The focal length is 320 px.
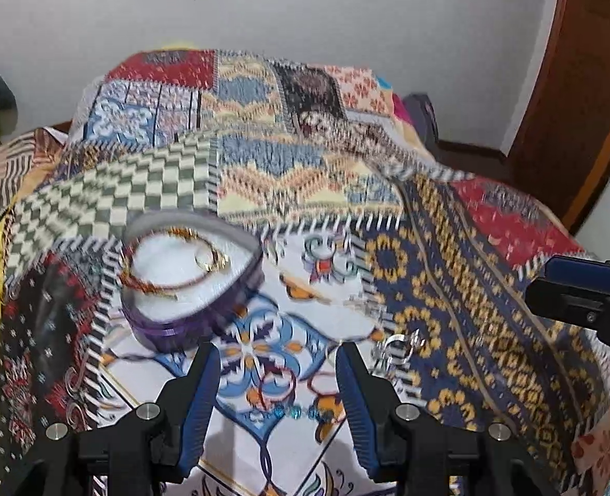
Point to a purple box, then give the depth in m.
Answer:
(175, 334), 0.168 m

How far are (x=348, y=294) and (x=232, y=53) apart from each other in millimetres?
719

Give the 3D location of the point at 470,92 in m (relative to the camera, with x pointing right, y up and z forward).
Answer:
(1.018, 0.957, 1.591)

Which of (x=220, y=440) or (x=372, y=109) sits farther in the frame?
(x=372, y=109)

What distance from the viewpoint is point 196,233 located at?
21.9cm

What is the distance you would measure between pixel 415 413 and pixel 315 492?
9.9 cm

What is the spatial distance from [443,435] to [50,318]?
255 mm

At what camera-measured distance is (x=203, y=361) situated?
0.338 ft

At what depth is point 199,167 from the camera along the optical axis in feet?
0.92

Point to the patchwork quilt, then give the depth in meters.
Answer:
(460, 269), 0.277 meters

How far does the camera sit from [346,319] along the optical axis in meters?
0.22

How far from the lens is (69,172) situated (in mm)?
379

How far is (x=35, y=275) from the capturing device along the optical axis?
20.0 cm

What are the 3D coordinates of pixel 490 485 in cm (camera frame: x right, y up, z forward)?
(4.2, -4.9, 4.5)

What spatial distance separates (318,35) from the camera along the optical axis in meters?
1.24

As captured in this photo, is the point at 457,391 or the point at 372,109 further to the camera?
the point at 372,109

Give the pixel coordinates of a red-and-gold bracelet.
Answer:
(169, 286)

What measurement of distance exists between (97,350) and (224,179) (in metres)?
0.18

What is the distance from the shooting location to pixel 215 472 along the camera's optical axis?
0.13m

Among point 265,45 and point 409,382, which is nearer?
point 409,382
